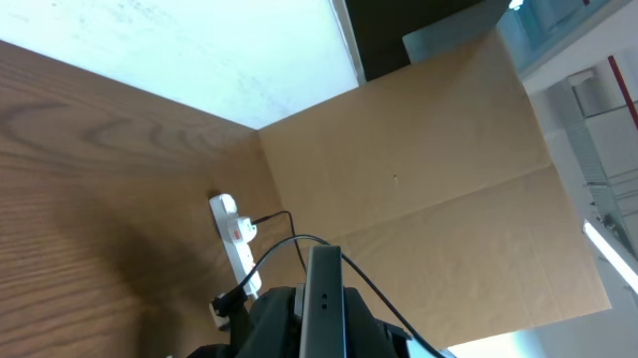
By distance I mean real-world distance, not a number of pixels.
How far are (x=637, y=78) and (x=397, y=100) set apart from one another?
248.3 centimetres

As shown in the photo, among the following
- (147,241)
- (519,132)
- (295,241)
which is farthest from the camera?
(295,241)

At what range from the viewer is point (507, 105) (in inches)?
37.34

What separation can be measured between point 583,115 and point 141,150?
3250mm

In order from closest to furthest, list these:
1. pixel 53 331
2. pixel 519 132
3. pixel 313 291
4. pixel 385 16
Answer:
pixel 313 291, pixel 53 331, pixel 385 16, pixel 519 132

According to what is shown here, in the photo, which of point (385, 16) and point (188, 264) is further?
point (385, 16)

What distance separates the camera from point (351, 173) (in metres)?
1.052

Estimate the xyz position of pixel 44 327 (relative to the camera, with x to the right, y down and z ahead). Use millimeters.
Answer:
(-260, 141, 324)

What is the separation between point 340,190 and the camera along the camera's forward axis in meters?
1.058

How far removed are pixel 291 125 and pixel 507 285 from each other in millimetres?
775

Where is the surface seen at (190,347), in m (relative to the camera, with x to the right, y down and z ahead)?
(-0.187, 0.245, 0.499)

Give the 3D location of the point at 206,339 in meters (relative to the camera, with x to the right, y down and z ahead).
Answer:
(-0.176, 0.251, 0.539)

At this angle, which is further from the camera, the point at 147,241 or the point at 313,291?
the point at 147,241

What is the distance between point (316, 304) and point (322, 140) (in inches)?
39.55

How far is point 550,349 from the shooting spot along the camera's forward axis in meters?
2.851

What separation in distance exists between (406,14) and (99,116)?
740 millimetres

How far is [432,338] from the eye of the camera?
975 millimetres

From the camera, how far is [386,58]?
1.036 m

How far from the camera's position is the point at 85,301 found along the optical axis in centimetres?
37.1

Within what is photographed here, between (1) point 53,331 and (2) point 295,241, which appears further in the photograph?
(2) point 295,241

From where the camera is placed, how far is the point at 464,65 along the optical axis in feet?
3.218

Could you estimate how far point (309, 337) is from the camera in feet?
0.240

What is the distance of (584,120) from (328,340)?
11.035ft
